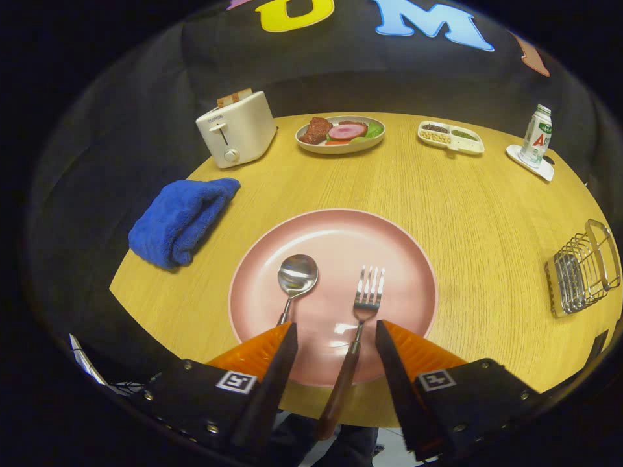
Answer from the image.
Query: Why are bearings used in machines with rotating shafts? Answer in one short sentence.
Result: Bearings support the shaft and reduce friction as it turns.
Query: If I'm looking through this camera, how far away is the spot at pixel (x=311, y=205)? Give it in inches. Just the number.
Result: 12.3
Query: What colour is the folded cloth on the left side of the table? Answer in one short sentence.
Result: The folded cloth is blue.
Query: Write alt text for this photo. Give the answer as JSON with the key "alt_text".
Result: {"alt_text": "A gripper reaches over a table set with a plate and cutlery, with a toaster, a dish of food, a bottle and a folded cloth around it."}
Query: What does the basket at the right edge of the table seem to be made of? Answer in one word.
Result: Metal
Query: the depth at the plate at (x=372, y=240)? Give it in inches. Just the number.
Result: 9.0
